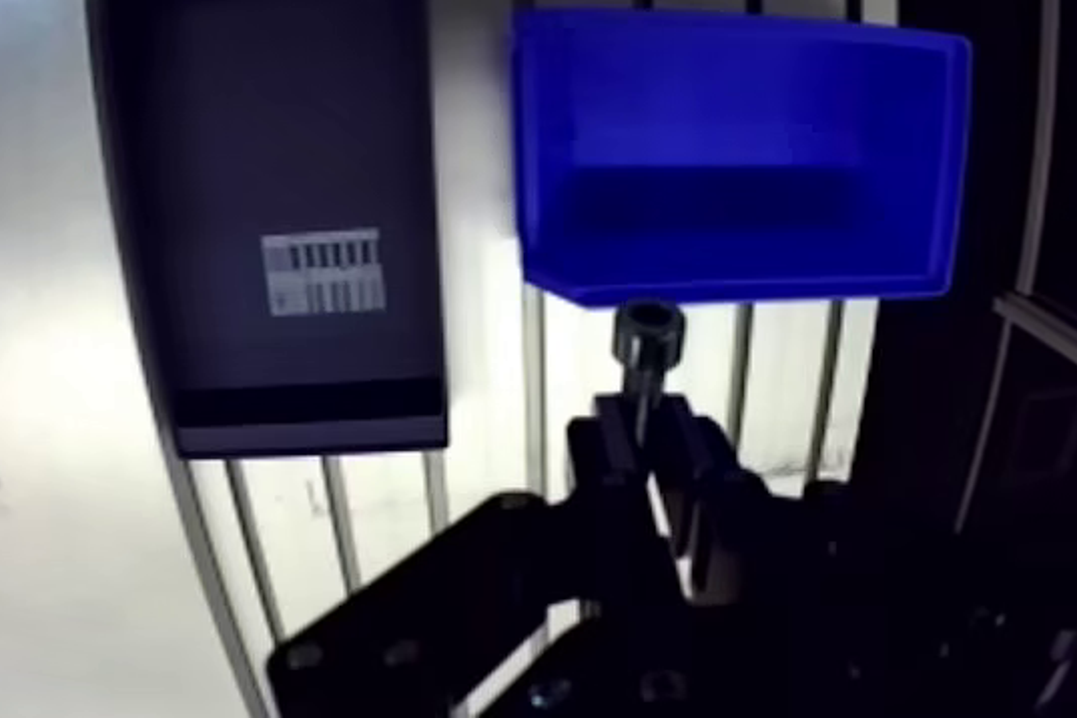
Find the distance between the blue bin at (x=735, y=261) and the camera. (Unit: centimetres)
approx. 28.9 cm
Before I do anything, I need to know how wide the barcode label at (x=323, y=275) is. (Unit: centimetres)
approx. 3.6 cm
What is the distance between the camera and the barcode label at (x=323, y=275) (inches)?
approx. 12.6 in
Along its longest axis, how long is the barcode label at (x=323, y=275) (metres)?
approx. 0.051 m
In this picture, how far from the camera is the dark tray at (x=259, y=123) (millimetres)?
approx. 294 mm
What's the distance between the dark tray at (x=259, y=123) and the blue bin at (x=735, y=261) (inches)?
approx. 7.8 in
